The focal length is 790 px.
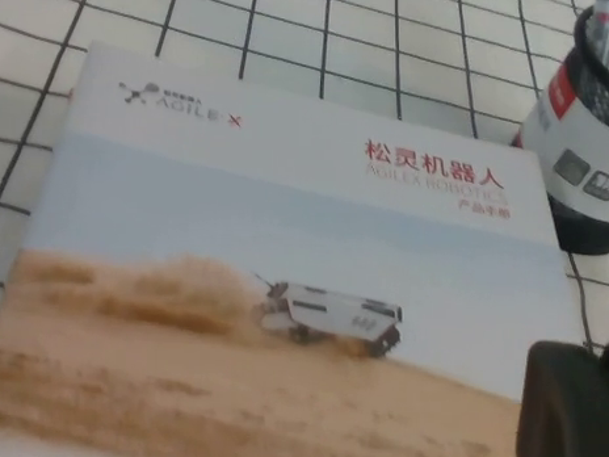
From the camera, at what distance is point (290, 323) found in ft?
0.916

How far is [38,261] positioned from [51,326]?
26mm

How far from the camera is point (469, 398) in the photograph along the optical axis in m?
0.279

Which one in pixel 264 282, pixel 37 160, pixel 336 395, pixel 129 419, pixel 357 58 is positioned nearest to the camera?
pixel 129 419

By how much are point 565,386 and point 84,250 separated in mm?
207

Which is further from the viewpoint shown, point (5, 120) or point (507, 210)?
point (5, 120)

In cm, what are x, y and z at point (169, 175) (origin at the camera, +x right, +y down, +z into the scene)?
(-5.3, -2.1, 31.0)

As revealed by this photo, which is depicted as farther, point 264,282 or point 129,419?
point 264,282

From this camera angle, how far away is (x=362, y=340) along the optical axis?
0.283 meters

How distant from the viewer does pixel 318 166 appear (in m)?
0.338

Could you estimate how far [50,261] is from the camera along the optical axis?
10.53 inches

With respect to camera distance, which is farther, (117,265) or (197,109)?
(197,109)

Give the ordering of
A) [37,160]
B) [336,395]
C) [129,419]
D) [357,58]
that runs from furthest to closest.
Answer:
[357,58] > [37,160] > [336,395] > [129,419]

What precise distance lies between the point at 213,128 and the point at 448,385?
0.143 m

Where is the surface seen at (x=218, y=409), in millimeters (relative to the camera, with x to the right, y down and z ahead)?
(-27, 57, 250)

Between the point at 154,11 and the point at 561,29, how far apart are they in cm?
30.3

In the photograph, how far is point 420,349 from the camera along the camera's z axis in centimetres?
28.7

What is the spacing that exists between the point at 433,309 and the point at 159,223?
10.8 centimetres

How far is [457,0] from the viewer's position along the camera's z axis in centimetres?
58.6

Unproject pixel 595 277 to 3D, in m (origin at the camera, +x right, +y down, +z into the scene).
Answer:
(0.155, 0.026, 0.430)

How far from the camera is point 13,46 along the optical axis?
0.429 metres

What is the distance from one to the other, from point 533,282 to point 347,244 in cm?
7.9

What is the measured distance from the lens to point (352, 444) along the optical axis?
0.255m
